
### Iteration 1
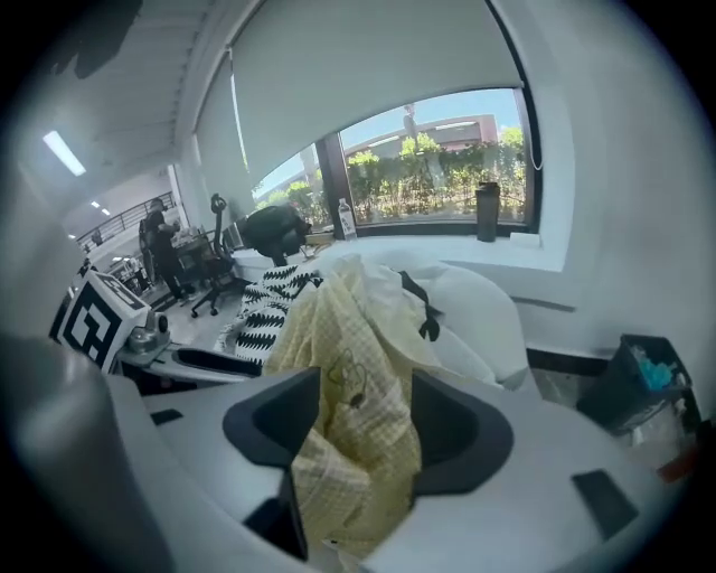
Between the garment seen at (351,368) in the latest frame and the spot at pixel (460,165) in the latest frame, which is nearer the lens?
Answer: That's the garment seen at (351,368) in the latest frame.
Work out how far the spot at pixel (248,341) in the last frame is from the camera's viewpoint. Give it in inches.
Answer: Maybe 14.8 in.

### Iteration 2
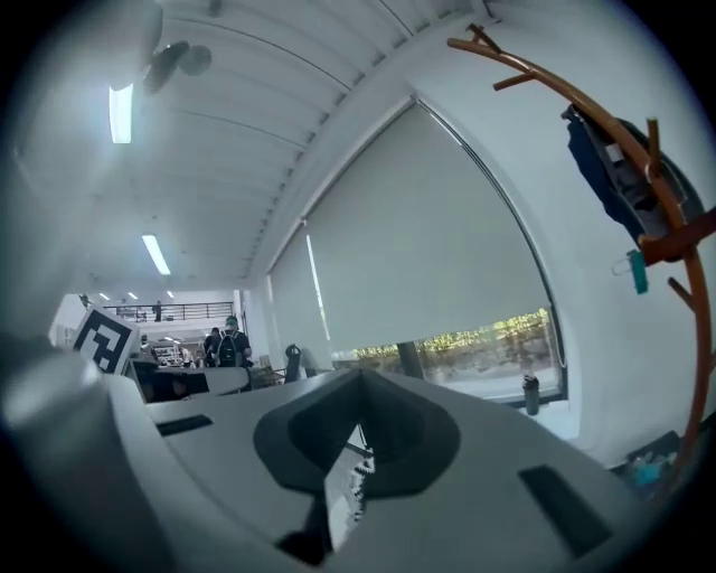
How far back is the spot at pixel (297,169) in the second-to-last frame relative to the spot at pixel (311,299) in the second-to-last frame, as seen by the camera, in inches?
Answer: Close to 29.3 in.
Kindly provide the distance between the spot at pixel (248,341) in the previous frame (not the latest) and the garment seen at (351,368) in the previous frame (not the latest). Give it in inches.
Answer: I get 14.6 in.
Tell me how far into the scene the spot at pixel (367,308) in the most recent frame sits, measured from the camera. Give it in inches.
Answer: Roughly 49.8 in from the viewpoint.
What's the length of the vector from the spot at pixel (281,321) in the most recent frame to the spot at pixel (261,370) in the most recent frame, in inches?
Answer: About 33.6 in, straight-line.
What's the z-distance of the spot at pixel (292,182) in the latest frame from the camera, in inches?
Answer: Close to 65.1 in.
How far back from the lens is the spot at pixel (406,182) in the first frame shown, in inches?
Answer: Roughly 27.1 in.
